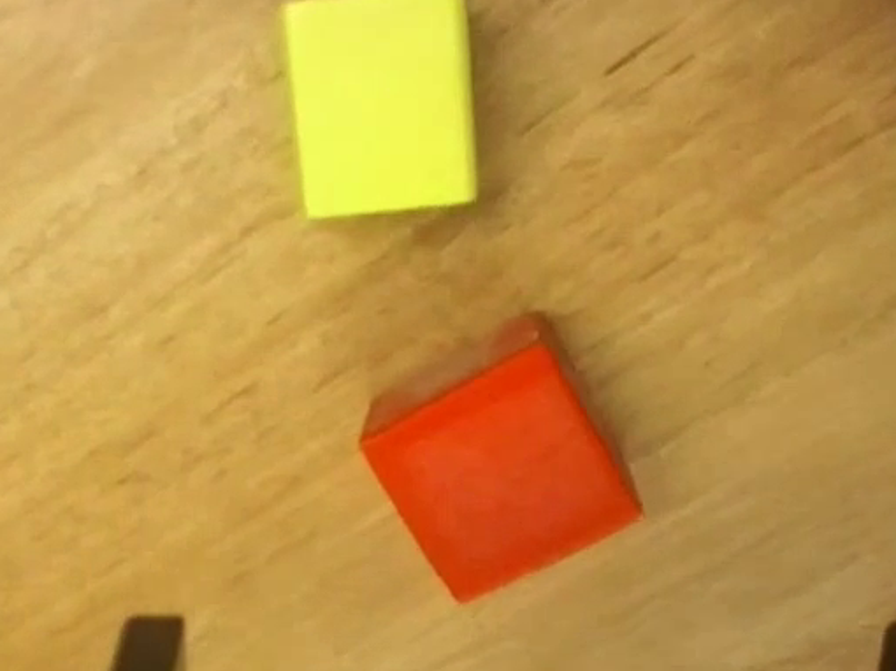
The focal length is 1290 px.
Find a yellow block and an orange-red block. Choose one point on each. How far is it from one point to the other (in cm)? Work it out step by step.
Yellow block: pixel (382, 104), depth ≈ 20.4 cm
Orange-red block: pixel (505, 476), depth ≈ 22.1 cm
Offset in the image plane ≈ 6.3 cm
Depth offset = 22.1 − 20.4 = 1.7 cm
Distance = √(offset in the image plane² + depth offset²) = √(6.3² + 1.7²) = 6.5 cm
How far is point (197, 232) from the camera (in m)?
0.244
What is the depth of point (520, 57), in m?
0.225
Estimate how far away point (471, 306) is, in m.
0.241
